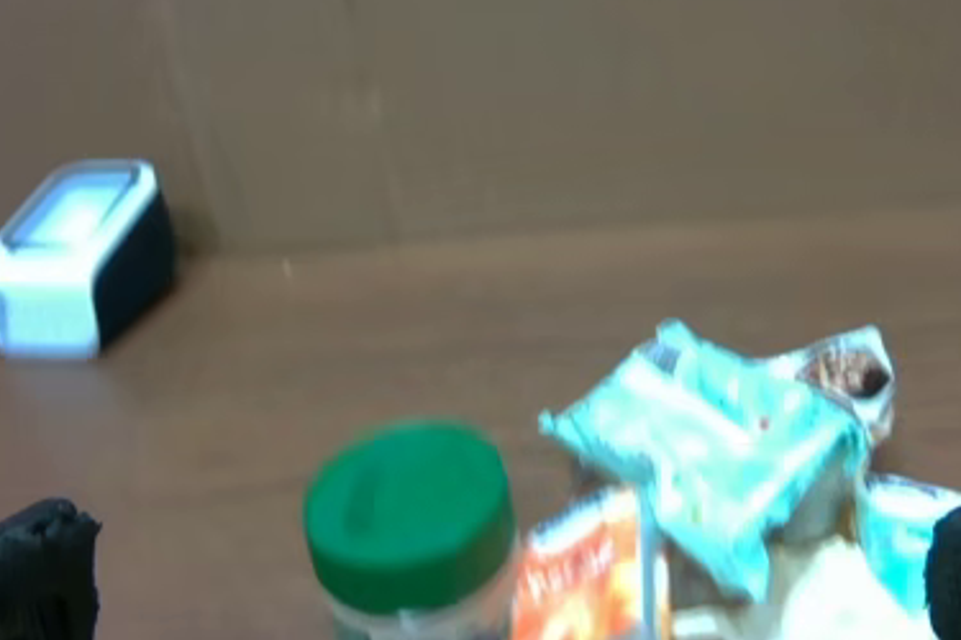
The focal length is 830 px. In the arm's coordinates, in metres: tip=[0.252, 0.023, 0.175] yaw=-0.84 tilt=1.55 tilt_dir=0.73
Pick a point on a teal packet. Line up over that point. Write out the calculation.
Teal packet: pixel (695, 426)
Spot straight below the gripper: below the picture
Error right in the picture ≈ 0.046 m
Error up in the picture ≈ 0.175 m
Picture right, in the arm's axes = (cos(yaw), sin(yaw)) = (cos(-0.84), sin(-0.84)) = (0.667, -0.745)
Picture up, in the arm's axes = (-sin(yaw), cos(yaw)) = (0.745, 0.667)
Move = error right · picture right + error up · picture up = 0.046 · (0.667, -0.745) + 0.175 · (0.745, 0.667) = (0.161, 0.082) m
Goal = tip + move = (0.252, 0.023) + (0.161, 0.082) = (0.413, 0.105) m
Distance to move = √(0.161² + 0.082²) = 0.181 m
Lined up already (within 0.02 m)? 0.181 ≥ 0.02, so no
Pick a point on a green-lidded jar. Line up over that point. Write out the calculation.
Green-lidded jar: pixel (411, 513)
Spot straight below the gripper: below the picture
Error right in the picture ≈ -0.049 m
Error up in the picture ≈ 0.121 m
Picture right, in the arm's axes = (cos(yaw), sin(yaw)) = (cos(-0.84), sin(-0.84)) = (0.667, -0.745)
Picture up, in the arm's axes = (-sin(yaw), cos(yaw)) = (0.745, 0.667)
Move = error right · picture right + error up · picture up = -0.049 · (0.667, -0.745) + 0.121 · (0.745, 0.667) = (0.057, 0.117) m
Goal = tip + move = (0.252, 0.023) + (0.057, 0.117) = (0.309, 0.140) m
Distance to move = √(0.057² + 0.117²) = 0.130 m
Lined up already (within 0.02 m)? 0.130 ≥ 0.02, so no
